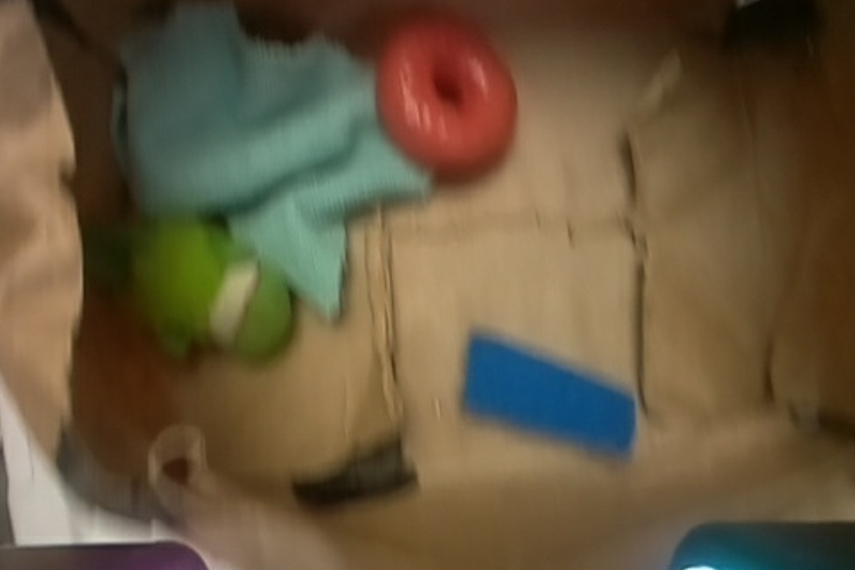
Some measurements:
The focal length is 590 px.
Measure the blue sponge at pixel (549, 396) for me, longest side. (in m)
0.072 metres

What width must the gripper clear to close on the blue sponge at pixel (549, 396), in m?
0.031 metres

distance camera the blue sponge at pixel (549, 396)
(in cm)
23.5 centimetres

